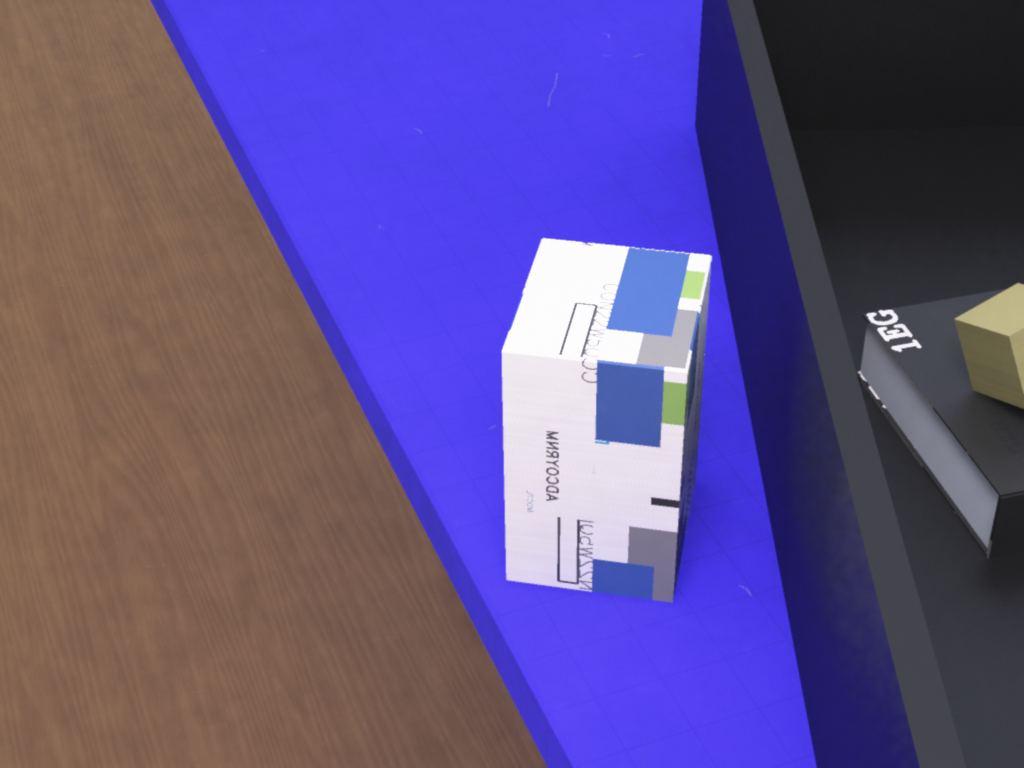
The real-world distance between the box at <603, 417> and the spot at <892, 28> is approximately 15.6 inches.
From the lens, the box at <603, 417> is about 23.8 inches away.
The camera sees the spot at <470, 711> at a depth of 68.0 inches.
From the lens, the spot at <861, 553> is about 19.9 inches away.
A straight line from the spot at <470, 711> to the spot at <855, 325> would be 40.2 inches long.
